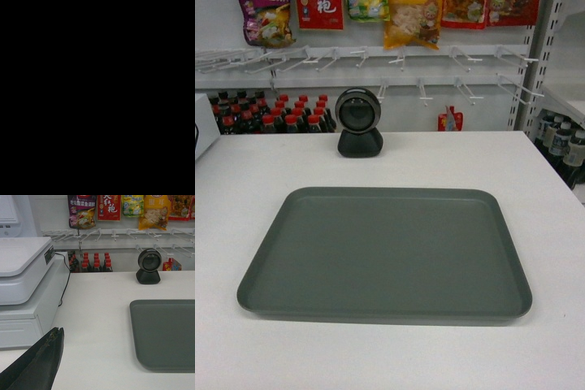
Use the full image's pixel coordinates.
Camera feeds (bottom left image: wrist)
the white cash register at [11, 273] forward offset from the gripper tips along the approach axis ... 20.9 cm
